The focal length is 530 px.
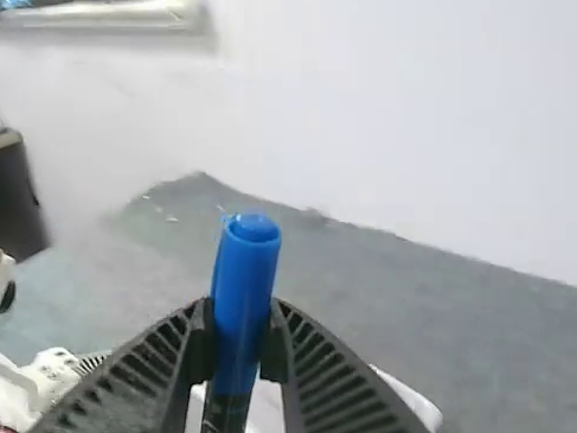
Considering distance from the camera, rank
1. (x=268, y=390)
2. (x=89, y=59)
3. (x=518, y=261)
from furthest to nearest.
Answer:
1. (x=89, y=59)
2. (x=518, y=261)
3. (x=268, y=390)

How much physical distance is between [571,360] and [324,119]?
0.388 m

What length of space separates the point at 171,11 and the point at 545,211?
54.8cm

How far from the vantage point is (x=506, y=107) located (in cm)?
54.7

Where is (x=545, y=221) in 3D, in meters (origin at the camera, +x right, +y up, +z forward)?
(0.278, -0.005, 0.590)

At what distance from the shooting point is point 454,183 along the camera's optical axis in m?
0.635

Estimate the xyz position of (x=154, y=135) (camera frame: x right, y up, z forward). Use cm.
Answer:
(-24.3, 14.6, 96.0)

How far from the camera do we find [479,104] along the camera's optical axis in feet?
1.842

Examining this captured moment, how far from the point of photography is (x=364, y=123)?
667 millimetres

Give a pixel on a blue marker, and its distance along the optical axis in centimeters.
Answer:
(245, 258), 11.4 centimeters

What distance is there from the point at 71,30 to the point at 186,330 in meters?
0.984

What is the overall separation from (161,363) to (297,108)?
2.096 feet

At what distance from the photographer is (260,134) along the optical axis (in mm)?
797

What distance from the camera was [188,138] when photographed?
35.55 inches

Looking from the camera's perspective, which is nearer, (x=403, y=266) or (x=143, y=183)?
(x=403, y=266)

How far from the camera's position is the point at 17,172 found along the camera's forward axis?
1.454m

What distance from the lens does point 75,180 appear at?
124.2 centimetres

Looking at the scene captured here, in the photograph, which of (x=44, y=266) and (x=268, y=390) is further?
(x=44, y=266)
